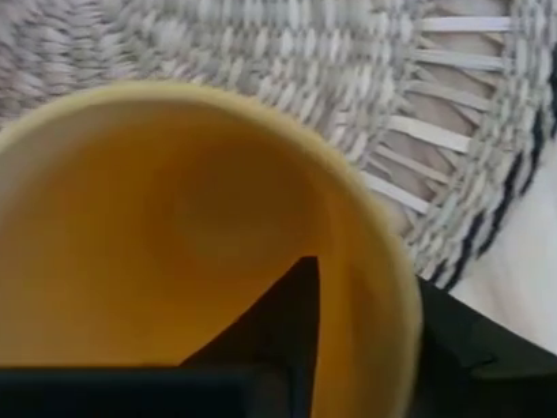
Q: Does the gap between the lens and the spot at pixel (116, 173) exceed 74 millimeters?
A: yes
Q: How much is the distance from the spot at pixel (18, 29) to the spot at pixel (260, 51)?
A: Looks like 89 millimeters.
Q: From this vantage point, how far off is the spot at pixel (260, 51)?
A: 166 millimeters, roughly.
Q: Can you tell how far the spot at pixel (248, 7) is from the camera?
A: The spot at pixel (248, 7) sits about 163 millimeters away.
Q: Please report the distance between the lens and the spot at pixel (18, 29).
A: That's 166 millimeters.
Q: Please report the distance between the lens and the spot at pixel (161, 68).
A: Approximately 168 millimeters.
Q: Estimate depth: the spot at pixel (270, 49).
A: Around 165 millimeters.
